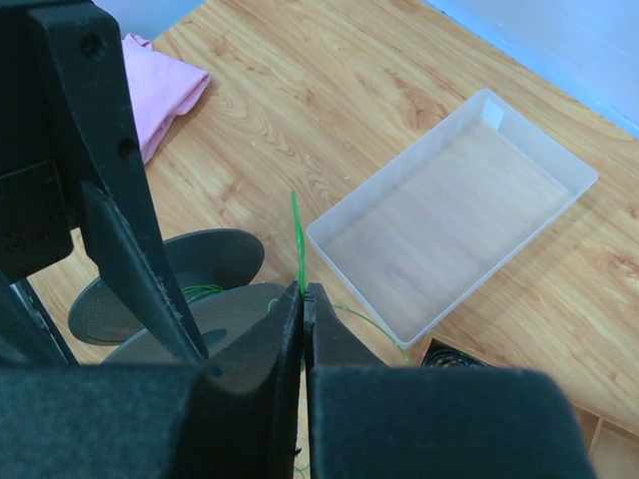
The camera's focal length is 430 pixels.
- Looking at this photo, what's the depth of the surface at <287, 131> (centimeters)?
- Roughly 61.2 centimeters.
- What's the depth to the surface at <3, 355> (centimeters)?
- Roughly 12.4 centimeters.
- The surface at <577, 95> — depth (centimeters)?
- Roughly 56.3 centimeters.
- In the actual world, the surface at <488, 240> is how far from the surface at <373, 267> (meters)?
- Roughly 0.141 meters.
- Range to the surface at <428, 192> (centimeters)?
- Roughly 54.7 centimeters.
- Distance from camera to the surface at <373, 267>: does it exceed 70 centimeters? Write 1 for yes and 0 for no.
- 0
